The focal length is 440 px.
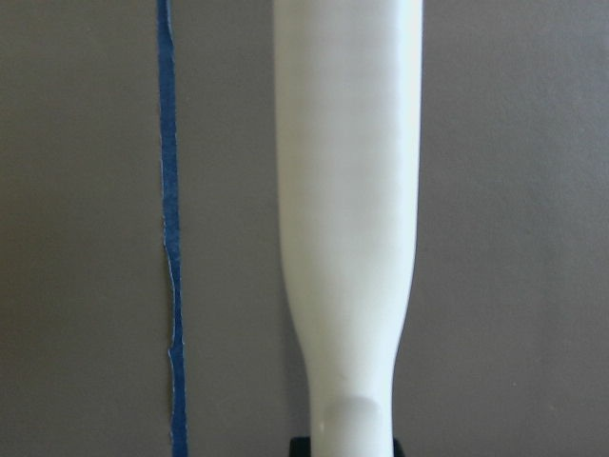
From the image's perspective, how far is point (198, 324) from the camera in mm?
269

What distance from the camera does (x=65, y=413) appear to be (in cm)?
27.8

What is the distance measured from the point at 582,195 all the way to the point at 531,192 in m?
0.029

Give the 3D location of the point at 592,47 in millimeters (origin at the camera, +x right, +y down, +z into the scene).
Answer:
(160, -100, 244)

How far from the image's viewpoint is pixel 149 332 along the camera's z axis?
271 millimetres

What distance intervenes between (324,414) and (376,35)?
92 millimetres

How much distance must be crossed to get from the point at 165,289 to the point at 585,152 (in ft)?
0.846

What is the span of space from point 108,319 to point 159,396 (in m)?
0.058

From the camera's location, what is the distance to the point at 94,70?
264 millimetres

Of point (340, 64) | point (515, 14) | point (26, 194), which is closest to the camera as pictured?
point (340, 64)

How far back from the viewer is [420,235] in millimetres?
256

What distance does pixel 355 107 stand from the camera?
0.102 metres

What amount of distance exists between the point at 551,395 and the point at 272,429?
0.547ft

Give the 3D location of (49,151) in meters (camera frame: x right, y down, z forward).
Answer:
(-0.157, -0.046, 0.269)

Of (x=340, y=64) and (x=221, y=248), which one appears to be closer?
(x=340, y=64)

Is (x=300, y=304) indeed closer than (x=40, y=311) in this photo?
Yes

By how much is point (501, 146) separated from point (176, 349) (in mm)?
228

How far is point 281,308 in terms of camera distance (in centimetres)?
26.5

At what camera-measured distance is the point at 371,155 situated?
103 mm

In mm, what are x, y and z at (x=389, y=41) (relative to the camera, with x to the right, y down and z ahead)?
(20, -43, 102)

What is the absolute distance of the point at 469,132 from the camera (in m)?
0.251

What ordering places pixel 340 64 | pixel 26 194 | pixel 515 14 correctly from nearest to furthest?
pixel 340 64
pixel 515 14
pixel 26 194
